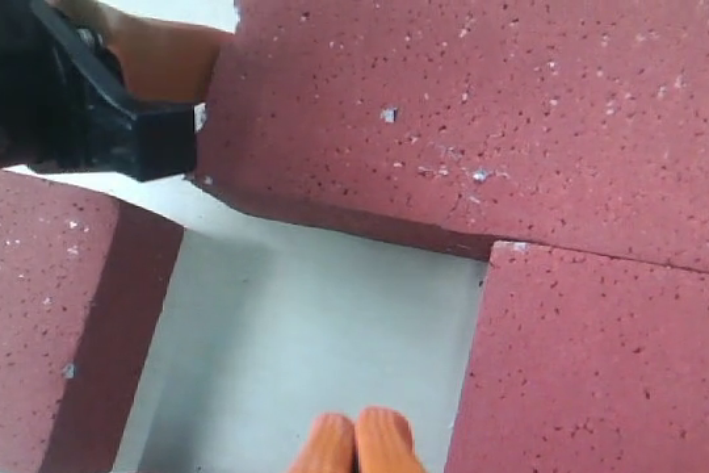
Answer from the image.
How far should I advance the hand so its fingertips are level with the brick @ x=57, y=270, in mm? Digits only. 156
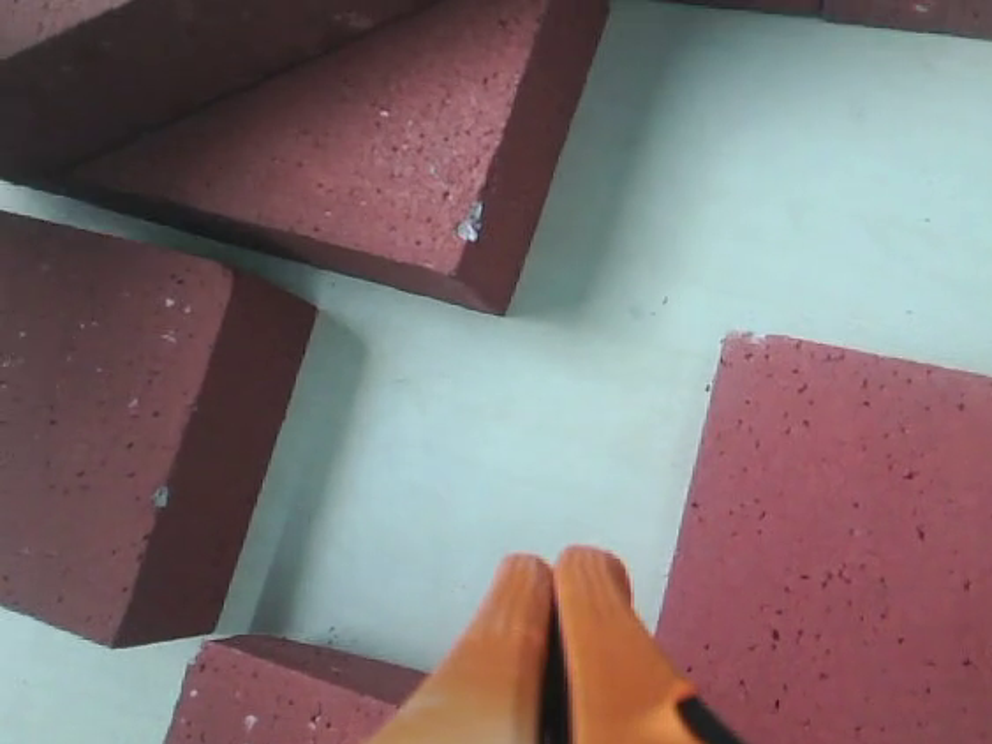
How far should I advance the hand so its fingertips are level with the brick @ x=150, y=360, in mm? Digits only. 159
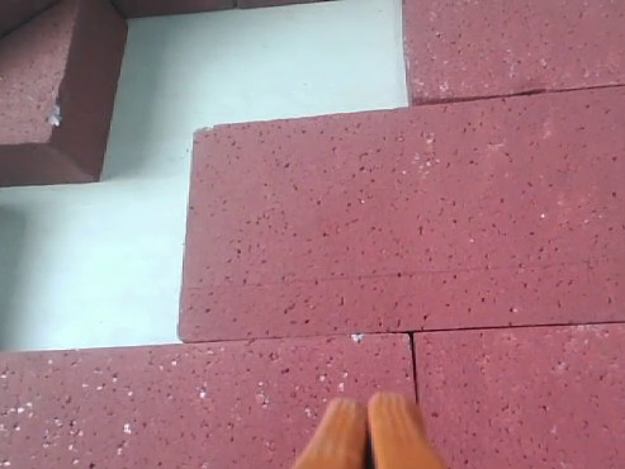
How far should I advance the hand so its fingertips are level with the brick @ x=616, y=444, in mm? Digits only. 114
